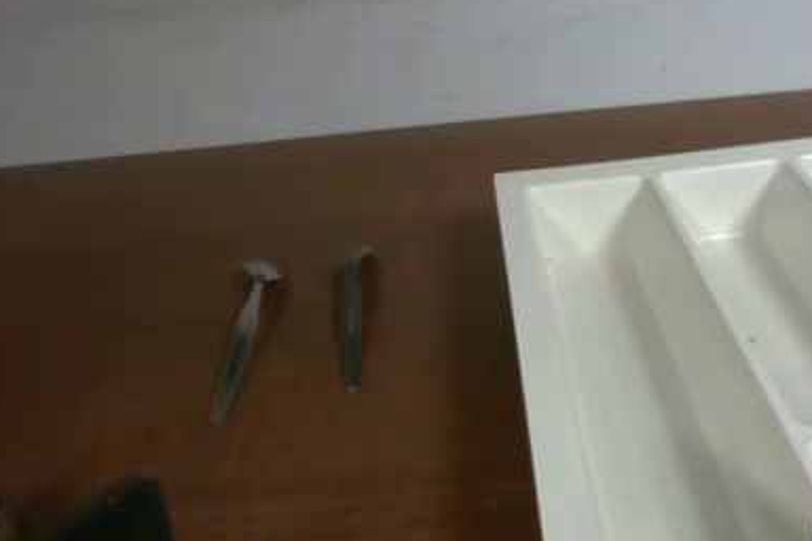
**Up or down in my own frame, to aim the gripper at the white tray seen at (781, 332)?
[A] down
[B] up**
[A]

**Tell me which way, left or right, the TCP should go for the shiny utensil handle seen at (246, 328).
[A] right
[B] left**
[B]

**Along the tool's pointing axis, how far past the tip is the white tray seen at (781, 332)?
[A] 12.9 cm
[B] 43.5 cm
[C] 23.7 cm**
[C]

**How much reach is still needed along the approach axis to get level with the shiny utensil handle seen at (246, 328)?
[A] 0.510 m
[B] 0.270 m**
[B]

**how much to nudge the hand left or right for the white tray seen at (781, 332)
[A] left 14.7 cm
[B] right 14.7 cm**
[B]

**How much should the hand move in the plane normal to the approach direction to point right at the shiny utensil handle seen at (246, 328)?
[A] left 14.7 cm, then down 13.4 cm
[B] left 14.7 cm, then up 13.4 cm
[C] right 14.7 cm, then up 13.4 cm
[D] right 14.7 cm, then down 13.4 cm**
[A]

